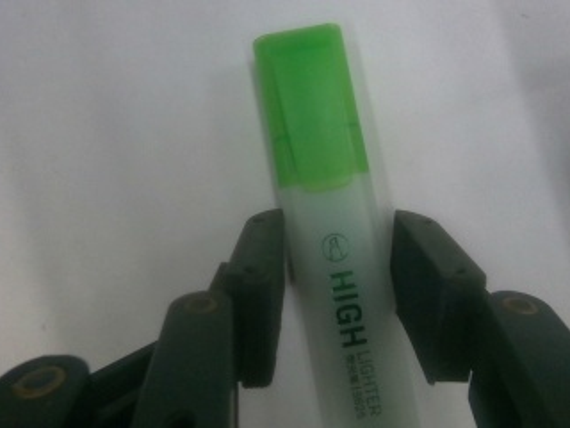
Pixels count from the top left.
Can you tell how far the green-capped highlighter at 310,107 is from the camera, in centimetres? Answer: 8.3 cm
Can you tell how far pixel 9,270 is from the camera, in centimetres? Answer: 11.4 cm
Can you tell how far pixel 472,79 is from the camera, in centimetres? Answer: 10.9 cm
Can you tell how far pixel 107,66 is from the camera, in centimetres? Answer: 11.4 cm
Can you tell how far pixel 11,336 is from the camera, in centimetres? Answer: 11.4 cm
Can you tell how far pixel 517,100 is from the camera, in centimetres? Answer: 10.8 cm
